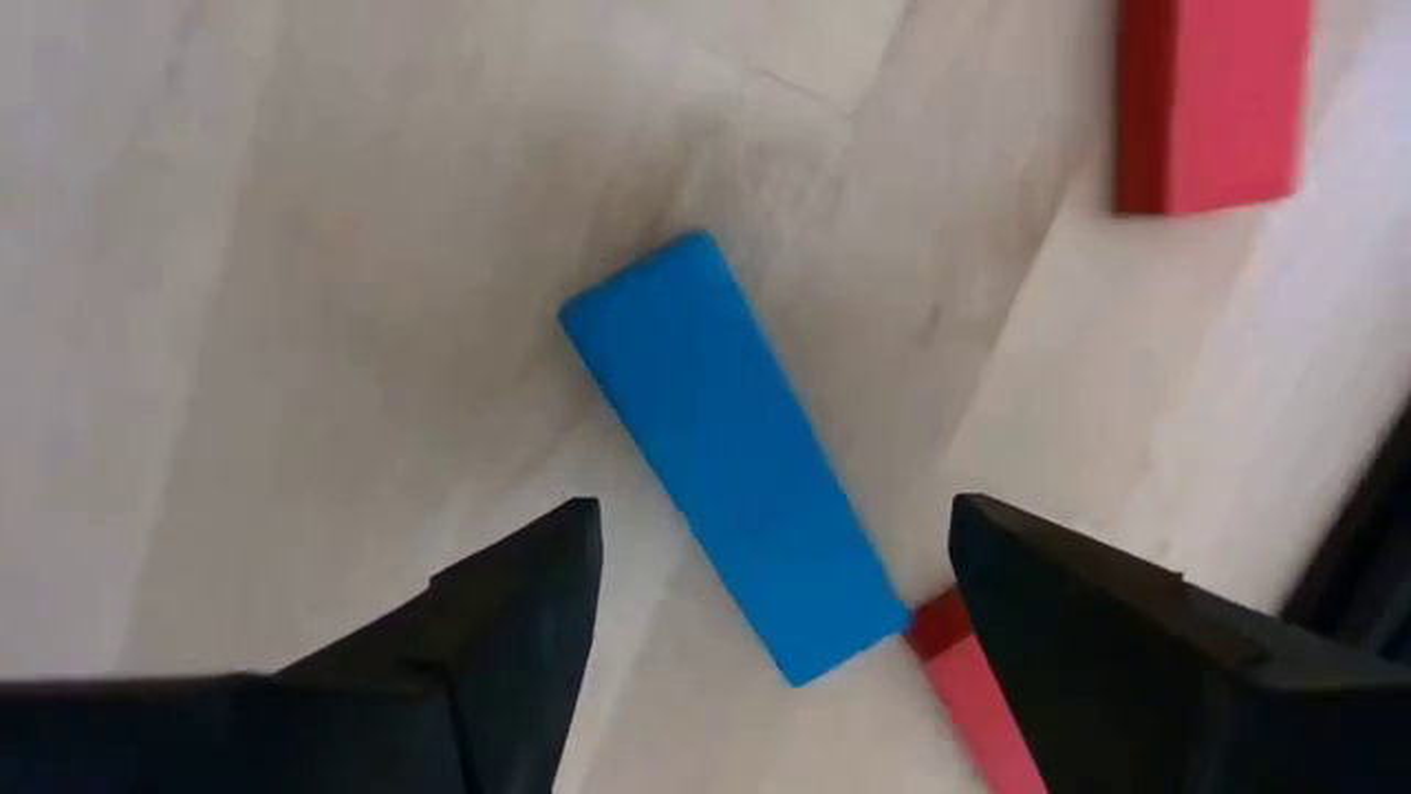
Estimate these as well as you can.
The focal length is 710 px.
For the blue block at (733, 455), is its width over 1.4 centimeters? Yes or no? -> yes
camera to the blue block at (733, 455) distance pls -> That's 12.8 centimeters.
